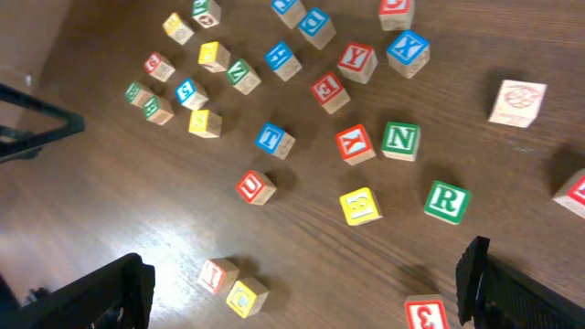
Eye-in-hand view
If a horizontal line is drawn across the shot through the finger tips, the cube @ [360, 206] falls above it.
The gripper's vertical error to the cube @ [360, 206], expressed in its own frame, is 3.5 inches down.
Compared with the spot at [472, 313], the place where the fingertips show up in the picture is higher.
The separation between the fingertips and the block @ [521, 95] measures 10.6 inches.
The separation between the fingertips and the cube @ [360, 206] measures 8.2 inches.
